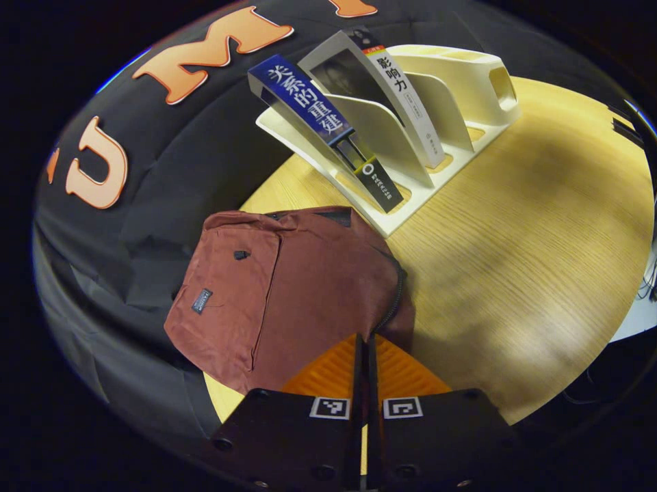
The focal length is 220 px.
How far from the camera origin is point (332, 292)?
215 mm

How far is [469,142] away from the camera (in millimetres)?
211

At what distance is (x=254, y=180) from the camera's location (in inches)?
24.18

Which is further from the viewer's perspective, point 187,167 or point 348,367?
point 187,167

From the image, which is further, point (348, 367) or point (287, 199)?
point (287, 199)

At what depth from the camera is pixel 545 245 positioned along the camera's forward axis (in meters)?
0.129

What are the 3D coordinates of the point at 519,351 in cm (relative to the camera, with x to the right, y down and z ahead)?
(15.2, 9.9, 10.5)

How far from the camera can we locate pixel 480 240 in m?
0.178

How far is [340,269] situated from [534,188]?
0.813ft

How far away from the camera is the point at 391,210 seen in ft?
0.846

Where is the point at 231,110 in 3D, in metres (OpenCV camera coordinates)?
(-0.266, -0.395, 0.422)

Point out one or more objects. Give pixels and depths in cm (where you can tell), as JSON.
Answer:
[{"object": "bookshelf", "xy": [462, 89]}, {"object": "wooden worktop", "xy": [523, 260], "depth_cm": 14.0}, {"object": "schoolbag", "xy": [277, 287]}, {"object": "blue book", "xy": [311, 116]}, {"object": "white book", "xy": [393, 96]}]

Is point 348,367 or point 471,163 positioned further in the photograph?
point 471,163

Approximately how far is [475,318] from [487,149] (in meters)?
0.250

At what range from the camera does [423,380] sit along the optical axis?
0.252ft

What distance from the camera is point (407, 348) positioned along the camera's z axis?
0.545 feet

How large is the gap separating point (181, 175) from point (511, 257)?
0.701 meters

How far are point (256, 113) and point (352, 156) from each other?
475mm
